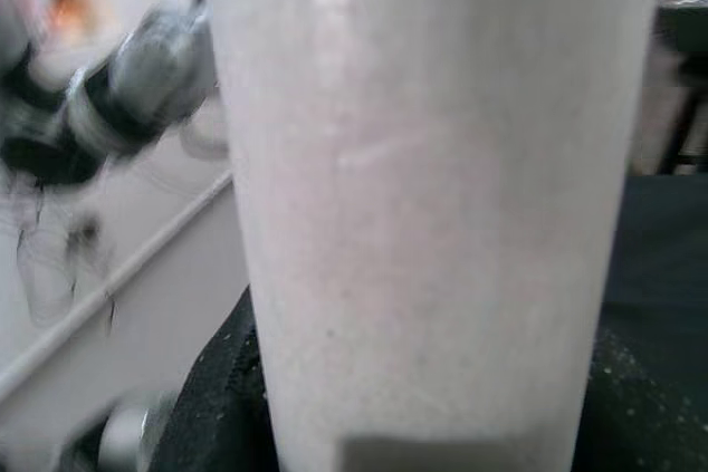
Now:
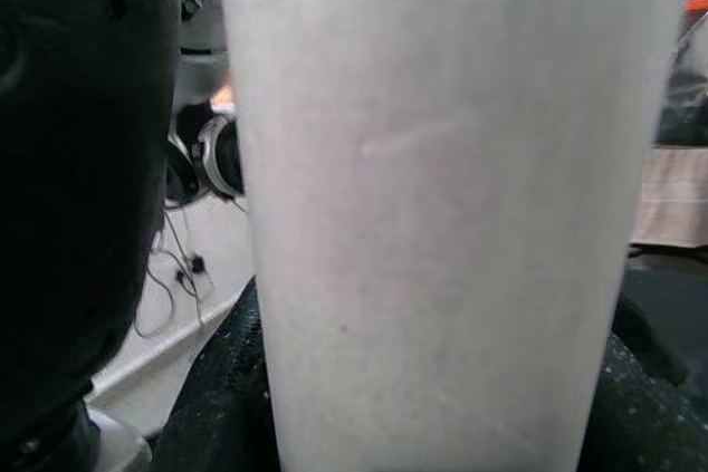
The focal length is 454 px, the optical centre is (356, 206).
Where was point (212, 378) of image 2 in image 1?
on the gripper
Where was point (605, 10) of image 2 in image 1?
out of view
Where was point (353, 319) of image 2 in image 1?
moved
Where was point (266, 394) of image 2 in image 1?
on the gripper
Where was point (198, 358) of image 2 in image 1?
on the gripper
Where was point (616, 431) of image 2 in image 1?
on the gripper
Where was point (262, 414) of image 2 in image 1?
on the gripper
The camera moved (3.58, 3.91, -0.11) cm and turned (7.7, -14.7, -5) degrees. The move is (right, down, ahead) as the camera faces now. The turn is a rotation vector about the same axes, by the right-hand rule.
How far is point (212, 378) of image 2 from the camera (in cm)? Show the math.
Match in image 1: it moves with the camera, so can't triangulate
Estimated depth ≈ 6.3 cm
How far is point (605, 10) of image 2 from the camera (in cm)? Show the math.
Match in image 1: out of view, so can't triangulate
Estimated depth ≈ 4.2 cm
